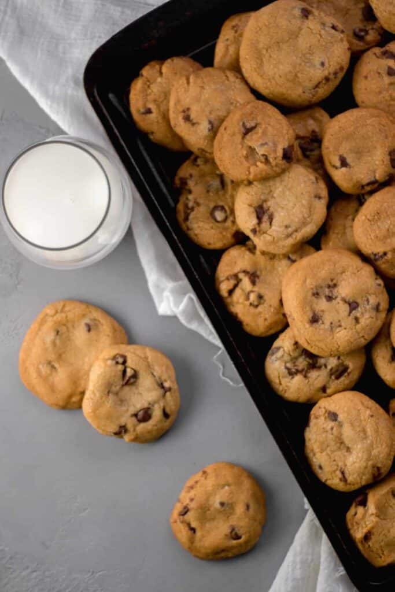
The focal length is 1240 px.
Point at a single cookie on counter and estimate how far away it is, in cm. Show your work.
Location: (65, 351)
Edge pixels: (36, 396), (95, 306)
Apparent span = sqrt((95 - 36)**2 + (396 - 306)**2) = 108 px
Physical span ~ 7.3 cm
Depth = focal length * physical span / apparent span = 1240 * 7.3 / 108 = 83.8 cm
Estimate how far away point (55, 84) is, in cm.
85.9
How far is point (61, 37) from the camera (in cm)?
86.1
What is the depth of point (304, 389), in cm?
77.6
